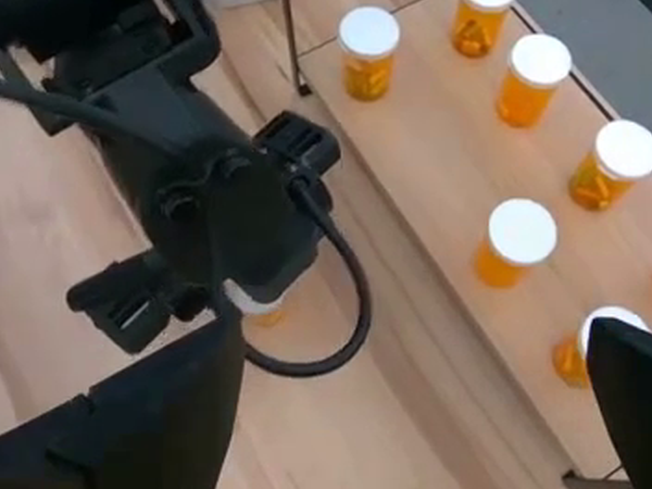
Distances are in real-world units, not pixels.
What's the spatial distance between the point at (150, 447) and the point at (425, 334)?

Going straight from the point at (150, 447) to the point at (425, 334) covers 0.420m.

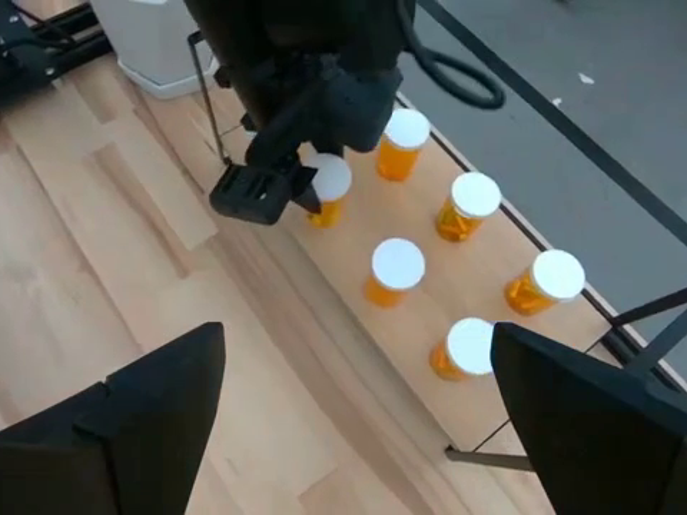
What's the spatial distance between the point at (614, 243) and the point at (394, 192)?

Going straight from the point at (614, 243) to the point at (394, 192) covers 1.317m.

